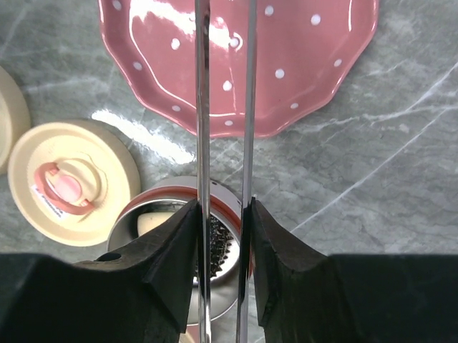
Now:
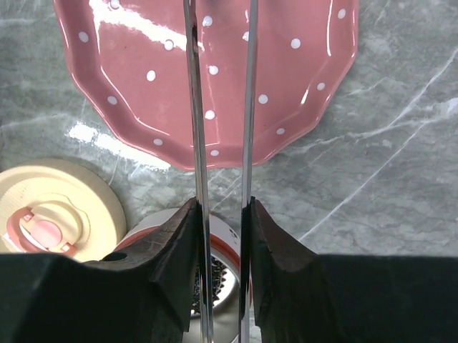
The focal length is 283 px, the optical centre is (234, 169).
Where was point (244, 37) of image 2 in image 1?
[266, 12]
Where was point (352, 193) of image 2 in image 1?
[364, 177]
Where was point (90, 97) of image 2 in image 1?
[118, 60]
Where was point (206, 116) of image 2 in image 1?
[223, 88]
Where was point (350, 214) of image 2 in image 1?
[360, 199]
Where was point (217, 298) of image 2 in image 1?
[219, 269]
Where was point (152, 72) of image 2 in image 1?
[177, 41]
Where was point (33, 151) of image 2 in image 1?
[64, 111]
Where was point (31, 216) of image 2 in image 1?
[57, 170]
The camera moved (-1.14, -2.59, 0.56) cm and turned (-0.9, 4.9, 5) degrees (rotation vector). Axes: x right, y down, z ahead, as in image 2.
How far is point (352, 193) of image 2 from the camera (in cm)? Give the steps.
Same point in image 1: (364, 177)
Lens distortion: small
Corrected for the turn = (364, 177) rotated by (0.9, -4.9, -5) degrees = (336, 162)
Parallax in y = 162 − 193 = -31 px
Pixels from centre = 162 − 169 = -7 px
Depth = (focal length × move down − pixels from centre × move ahead) / parallax = (283 × (-2.59) − (-7) × 0.56) / (-31) = (-732.97 − (-3.92)) / (-31) = -729.05 / (-31) = 23.5 cm
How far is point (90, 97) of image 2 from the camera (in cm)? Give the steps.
Same point in image 1: (118, 60)
Lens distortion: small
Corrected for the turn = (118, 60) rotated by (0.9, -4.9, -5) degrees = (78, 62)
Parallax in y = 62 − 97 = -35 px
Pixels from centre = 62 − 169 = -107 px
Depth = (focal length × move down − pixels from centre × move ahead) / parallax = (283 × (-2.59) − (-107) × 0.56) / (-35) = (-732.97 − (-59.92)) / (-35) = -673.05 / (-35) = 19.2 cm
